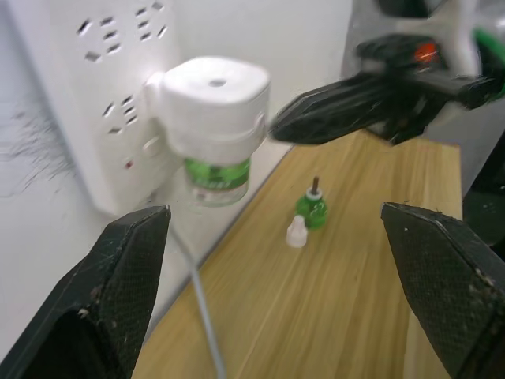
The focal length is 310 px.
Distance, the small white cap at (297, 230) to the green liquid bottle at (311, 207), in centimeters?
Close to 4.1 cm.
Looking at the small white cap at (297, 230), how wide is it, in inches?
Somewhere near 0.9 in.
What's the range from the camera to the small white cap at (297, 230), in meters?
0.371 m, roughly.
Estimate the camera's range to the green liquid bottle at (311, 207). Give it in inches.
Approximately 15.5 in.
